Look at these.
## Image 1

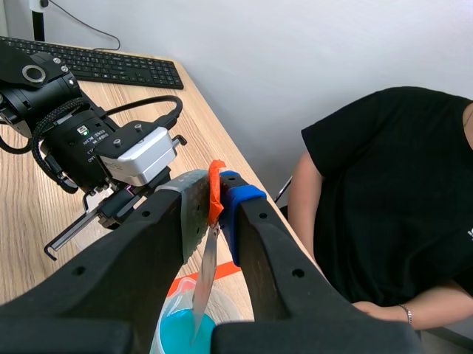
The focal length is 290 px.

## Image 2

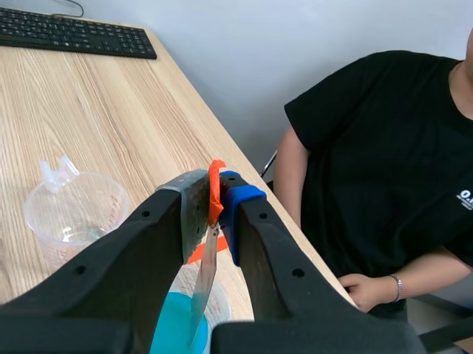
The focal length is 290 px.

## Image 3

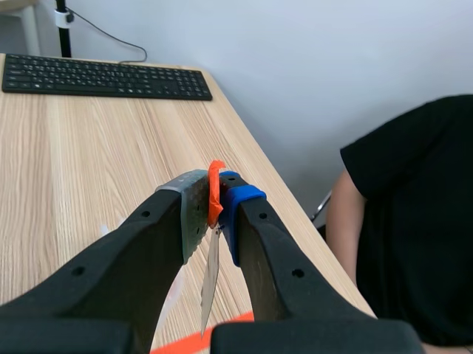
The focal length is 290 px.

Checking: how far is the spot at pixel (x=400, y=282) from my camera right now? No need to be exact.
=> 0.57 m.
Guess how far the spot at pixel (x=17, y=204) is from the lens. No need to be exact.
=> 0.39 m.
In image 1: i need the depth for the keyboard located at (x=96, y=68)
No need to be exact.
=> 0.67 m.
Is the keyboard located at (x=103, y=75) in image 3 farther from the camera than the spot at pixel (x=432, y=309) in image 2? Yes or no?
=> No.
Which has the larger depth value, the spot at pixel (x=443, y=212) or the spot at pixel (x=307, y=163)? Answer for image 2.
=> The spot at pixel (x=307, y=163).
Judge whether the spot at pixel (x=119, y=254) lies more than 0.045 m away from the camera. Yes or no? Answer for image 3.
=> Yes.
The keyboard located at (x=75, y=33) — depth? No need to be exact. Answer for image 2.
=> 0.62 m.
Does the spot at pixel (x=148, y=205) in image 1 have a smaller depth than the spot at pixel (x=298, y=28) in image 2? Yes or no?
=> Yes.
